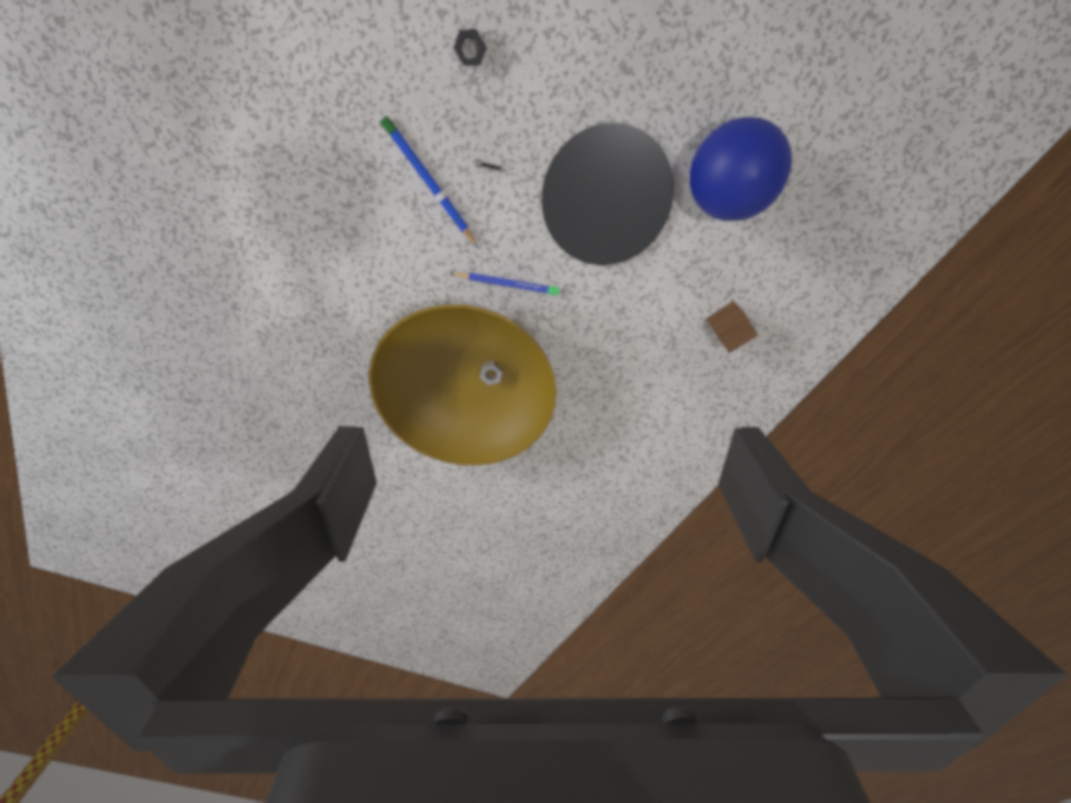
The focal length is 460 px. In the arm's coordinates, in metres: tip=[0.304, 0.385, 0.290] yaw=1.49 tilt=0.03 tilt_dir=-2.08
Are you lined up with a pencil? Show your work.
Pencil: pixel (509, 283)
Going straight down, the gripper lands at: (548, 233)
Offset right in the picture ≈ -0.033 m
Offset up in the picture ≈ -0.041 m
Picture right, in the arm's axes = (cos(yaw), sin(yaw)) = (cos(1.49), sin(1.49)) = (0.081, 0.997)
Picture up, in the arm's axes = (-sin(yaw), cos(yaw)) = (-0.997, 0.081)
Move = offset right * picture right + offset up * picture up = -0.033 * (0.081, 0.997) + (-0.041) * (-0.997, 0.081) = (0.038, -0.036) m
New position = tip + move = (0.304, 0.385) + (0.038, -0.036) = (0.342, 0.349) m
Length of the move = sqrt(0.038^2 + (-0.036)^2) = 0.052 m
Lined up (within 0.02 m)? 0.052 >= 0.02, so no
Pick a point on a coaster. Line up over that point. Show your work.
Coaster: pixel (608, 194)
Going straight down, the gripper lands at: (548, 233)
Offset right in the picture ≈ 0.047 m
Offset up in the picture ≈ 0.031 m
Picture right, in the arm's axes = (cos(yaw), sin(yaw)) = (cos(1.49), sin(1.49)) = (0.081, 0.997)
Picture up, in the arm's axes = (-sin(yaw), cos(yaw)) = (-0.997, 0.081)
Move = offset right * picture right + offset up * picture up = 0.047 * (0.081, 0.997) + 0.031 * (-0.997, 0.081) = (-0.027, 0.049) m
New position = tip + move = (0.304, 0.385) + (-0.027, 0.049) = (0.277, 0.434) m
Length of the move = sqrt((-0.027)^2 + 0.049^2) = 0.056 m
Lined up to begin with (within 0.02 m)? 0.056 >= 0.02, so no
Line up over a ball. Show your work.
Ball: pixel (740, 169)
Going straight down, the gripper lands at: (548, 233)
Offset right in the picture ≈ 0.123 m
Offset up in the picture ≈ 0.055 m
Picture right, in the arm's axes = (cos(yaw), sin(yaw)) = (cos(1.49), sin(1.49)) = (0.081, 0.997)
Picture up, in the arm's axes = (-sin(yaw), cos(yaw)) = (-0.997, 0.081)
Move = offset right * picture right + offset up * picture up = 0.123 * (0.081, 0.997) + 0.055 * (-0.997, 0.081) = (-0.045, 0.127) m
New position = tip + move = (0.304, 0.385) + (-0.045, 0.127) = (0.259, 0.512) m
Length of the move = sqrt((-0.045)^2 + 0.127^2) = 0.135 m
Lined up to begin with (within 0.02 m)? 0.135 >= 0.02, so no
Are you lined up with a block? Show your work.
Block: pixel (732, 327)
Going straight down, the gripper lands at: (548, 233)
Offset right in the picture ≈ 0.159 m
Offset up in the picture ≈ -0.068 m
Picture right, in the arm's axes = (cos(yaw), sin(yaw)) = (cos(1.49), sin(1.49)) = (0.081, 0.997)
Picture up, in the arm's axes = (-sin(yaw), cos(yaw)) = (-0.997, 0.081)
Move = offset right * picture right + offset up * picture up = 0.159 * (0.081, 0.997) + (-0.068) * (-0.997, 0.081) = (0.081, 0.153) m
New position = tip + move = (0.304, 0.385) + (0.081, 0.153) = (0.385, 0.538) m
Length of the move = sqrt(0.081^2 + 0.153^2) = 0.173 m
Lined up (within 0.02 m)? 0.173 >= 0.02, so no
